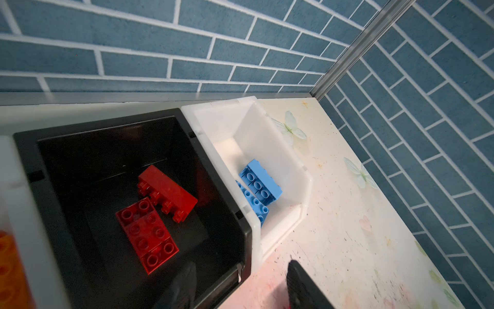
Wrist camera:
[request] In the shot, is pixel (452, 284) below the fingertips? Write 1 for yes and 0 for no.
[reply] 1
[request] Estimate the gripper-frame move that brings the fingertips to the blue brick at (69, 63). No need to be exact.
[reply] Left by 8 in, up by 4 in, forward by 7 in
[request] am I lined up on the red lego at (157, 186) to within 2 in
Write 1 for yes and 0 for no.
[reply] 0
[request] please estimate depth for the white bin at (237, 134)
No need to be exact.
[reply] 12 in
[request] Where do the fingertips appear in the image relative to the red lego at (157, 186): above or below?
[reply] Below
